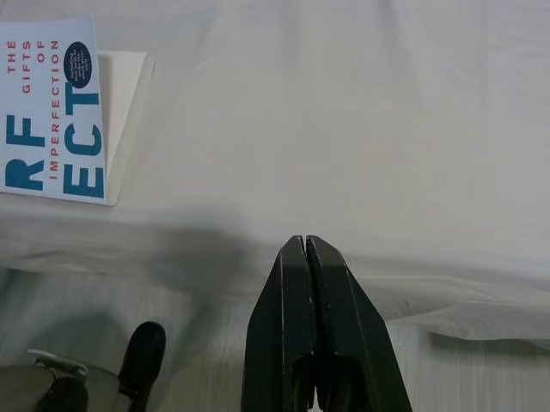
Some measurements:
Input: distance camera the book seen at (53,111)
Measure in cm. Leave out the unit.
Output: 29.5
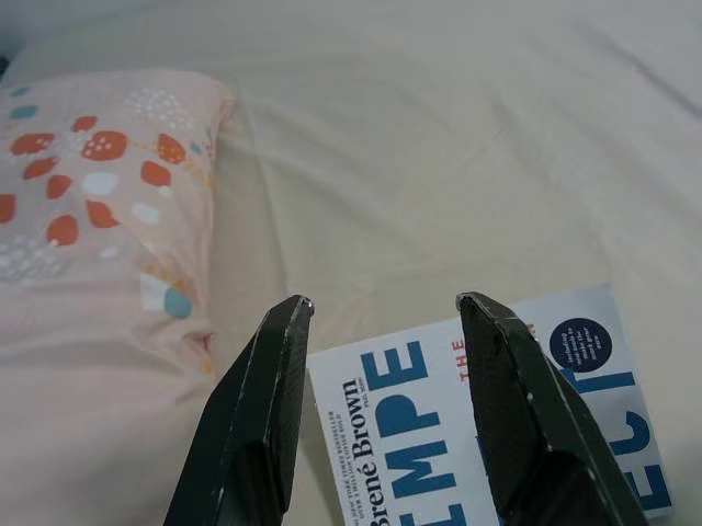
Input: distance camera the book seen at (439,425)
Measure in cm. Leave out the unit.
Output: 29.1
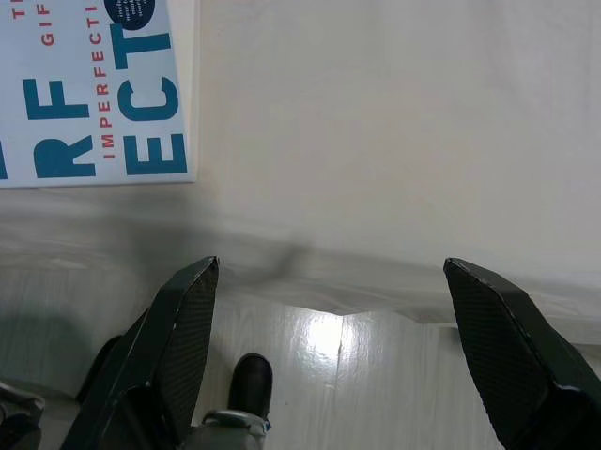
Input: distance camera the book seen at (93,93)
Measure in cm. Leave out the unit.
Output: 23.6
